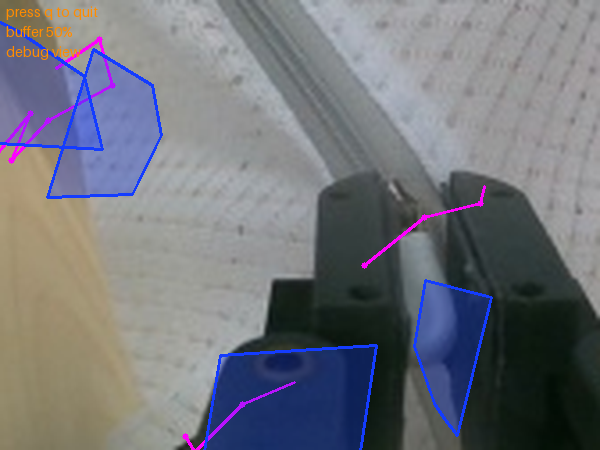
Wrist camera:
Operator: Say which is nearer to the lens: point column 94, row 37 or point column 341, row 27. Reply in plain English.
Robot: Point column 341, row 27.
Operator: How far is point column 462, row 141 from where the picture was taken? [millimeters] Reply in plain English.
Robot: 153 millimetres.
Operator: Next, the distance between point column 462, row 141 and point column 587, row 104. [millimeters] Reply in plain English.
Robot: Somewhere around 38 millimetres.
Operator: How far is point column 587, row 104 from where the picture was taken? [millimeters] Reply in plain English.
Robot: I'd estimate 169 millimetres.
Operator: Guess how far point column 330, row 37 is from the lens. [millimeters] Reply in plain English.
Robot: Roughly 161 millimetres.
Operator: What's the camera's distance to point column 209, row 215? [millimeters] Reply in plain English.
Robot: About 171 millimetres.
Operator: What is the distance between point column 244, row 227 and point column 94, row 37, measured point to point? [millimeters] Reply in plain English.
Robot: I'd say 66 millimetres.
